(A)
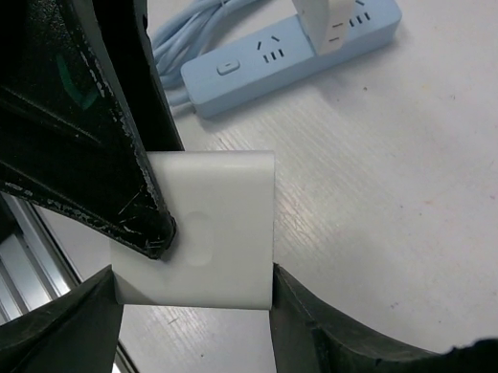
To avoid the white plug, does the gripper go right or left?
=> left
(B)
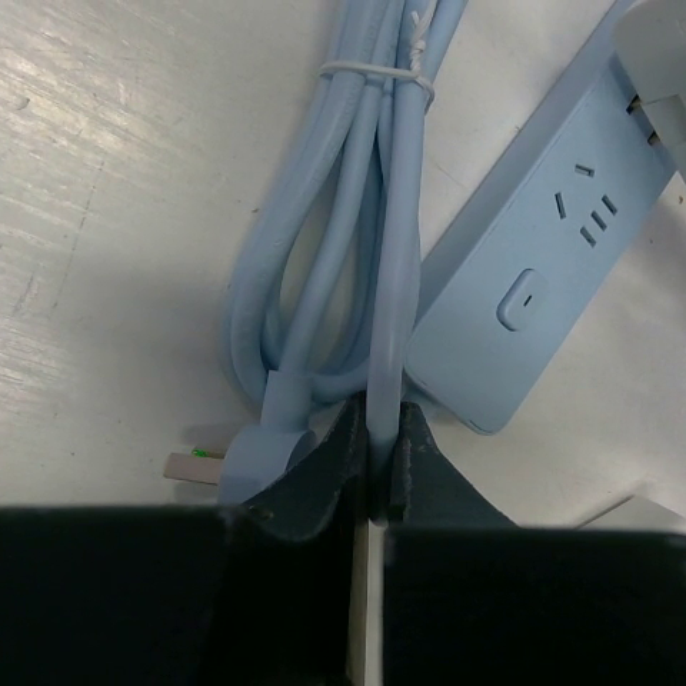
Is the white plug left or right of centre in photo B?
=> right
